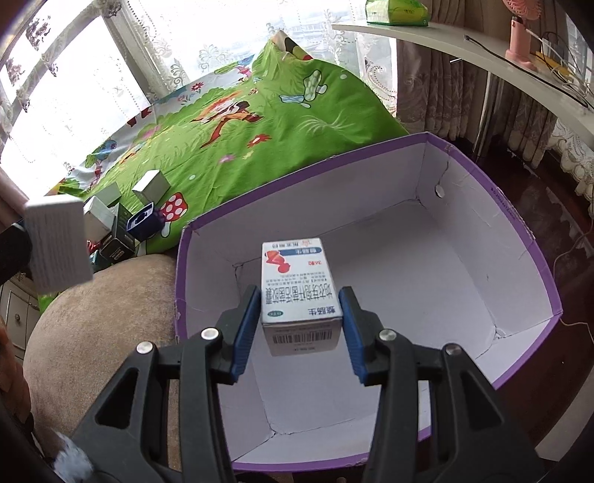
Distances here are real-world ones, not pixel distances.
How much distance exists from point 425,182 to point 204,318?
30.6cm

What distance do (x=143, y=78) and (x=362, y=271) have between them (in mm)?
855

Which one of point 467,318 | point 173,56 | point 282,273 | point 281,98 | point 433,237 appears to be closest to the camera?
point 282,273

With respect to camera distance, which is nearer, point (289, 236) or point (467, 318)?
point (467, 318)

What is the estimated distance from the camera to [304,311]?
0.337ft

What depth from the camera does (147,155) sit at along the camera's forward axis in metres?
0.425

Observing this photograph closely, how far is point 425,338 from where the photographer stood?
204mm

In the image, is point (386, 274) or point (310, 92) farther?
point (310, 92)

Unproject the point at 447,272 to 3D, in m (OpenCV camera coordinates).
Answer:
(0.181, 0.051, 0.236)

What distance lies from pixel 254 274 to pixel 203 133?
27.8 centimetres

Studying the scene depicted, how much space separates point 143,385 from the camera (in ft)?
0.146

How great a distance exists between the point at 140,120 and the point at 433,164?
32.66 inches

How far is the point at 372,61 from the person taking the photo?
706 millimetres

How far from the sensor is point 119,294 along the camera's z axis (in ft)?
0.511

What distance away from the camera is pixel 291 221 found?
0.277m

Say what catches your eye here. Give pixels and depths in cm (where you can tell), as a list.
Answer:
- glossy medicine carton (299,294): 11.1 cm
- open purple cardboard box (520,230)

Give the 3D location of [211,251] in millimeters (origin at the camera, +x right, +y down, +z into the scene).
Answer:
(-107, 25, 261)

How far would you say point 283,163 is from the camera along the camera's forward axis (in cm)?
24.8
